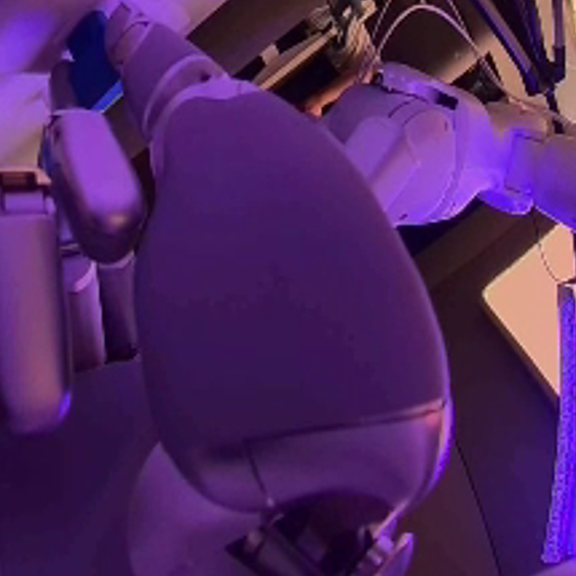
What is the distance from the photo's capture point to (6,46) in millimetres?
75

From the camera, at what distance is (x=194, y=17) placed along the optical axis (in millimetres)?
187

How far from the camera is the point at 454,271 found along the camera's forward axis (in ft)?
9.162

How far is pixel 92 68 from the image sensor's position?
0.324 ft

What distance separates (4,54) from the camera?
0.077 metres
